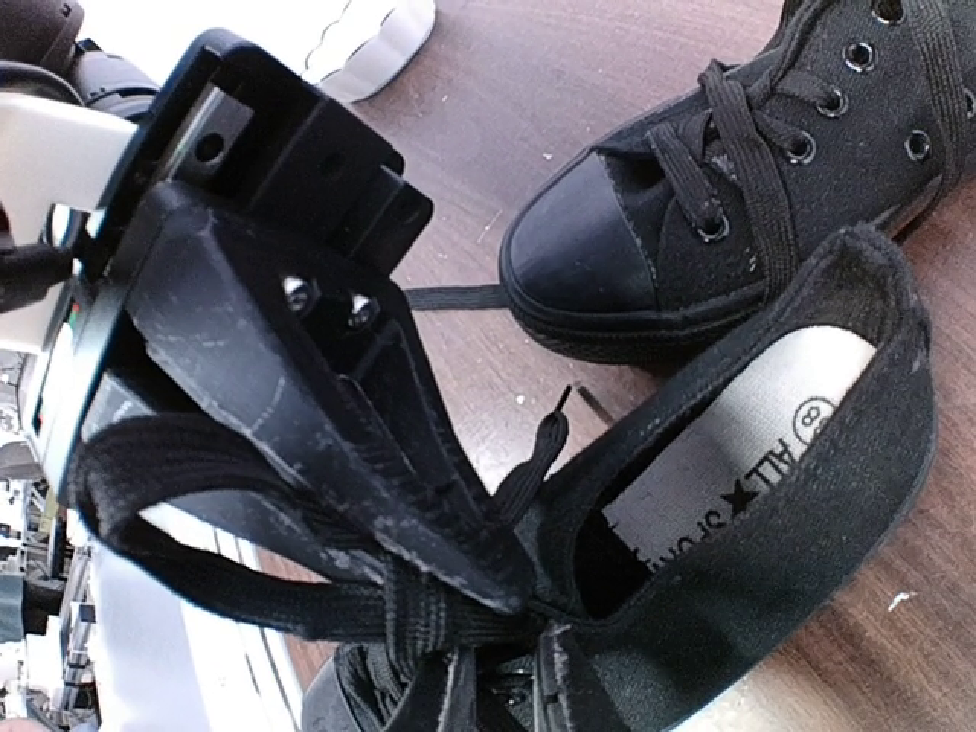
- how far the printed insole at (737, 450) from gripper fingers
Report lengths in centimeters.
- It's 7.6 cm.
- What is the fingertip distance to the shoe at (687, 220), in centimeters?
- It measures 10.8 cm.
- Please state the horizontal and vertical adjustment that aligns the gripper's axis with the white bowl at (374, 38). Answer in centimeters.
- Move the gripper 9.4 cm to the left and 17.8 cm up.
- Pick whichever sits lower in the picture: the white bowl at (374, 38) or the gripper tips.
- In the picture, the gripper tips appear lower than the white bowl at (374, 38).
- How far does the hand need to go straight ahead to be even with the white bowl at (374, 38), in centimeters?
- 33.6 cm ahead.
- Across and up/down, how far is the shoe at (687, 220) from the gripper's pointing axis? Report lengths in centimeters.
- The sideways and vertical offset from the gripper's axis to the shoe at (687, 220) is 4.8 cm to the right and 7.1 cm up.
